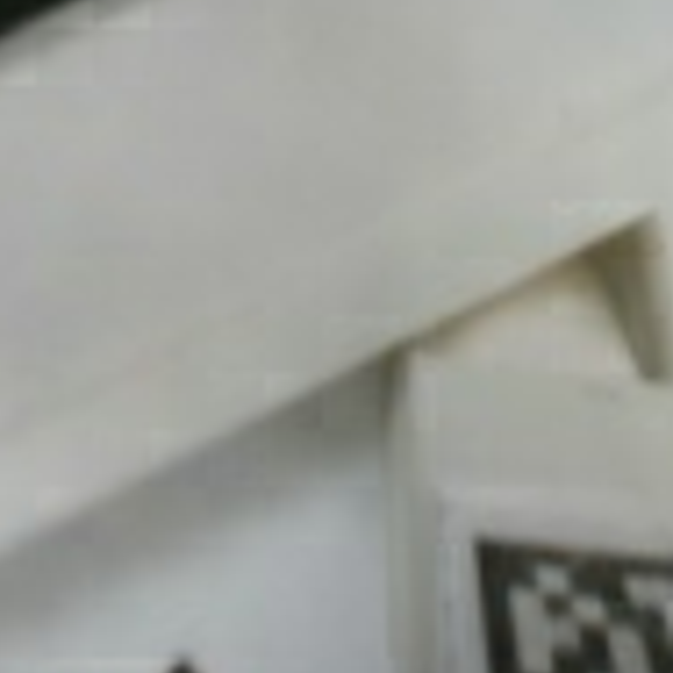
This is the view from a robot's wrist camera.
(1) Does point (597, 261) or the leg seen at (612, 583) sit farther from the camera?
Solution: point (597, 261)
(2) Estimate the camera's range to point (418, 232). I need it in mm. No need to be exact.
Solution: approximately 118mm
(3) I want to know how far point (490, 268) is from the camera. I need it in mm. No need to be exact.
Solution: approximately 118mm
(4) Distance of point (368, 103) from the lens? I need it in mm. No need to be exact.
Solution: approximately 116mm
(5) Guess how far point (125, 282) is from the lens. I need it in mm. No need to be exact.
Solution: approximately 120mm
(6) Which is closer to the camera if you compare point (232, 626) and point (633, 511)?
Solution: point (633, 511)
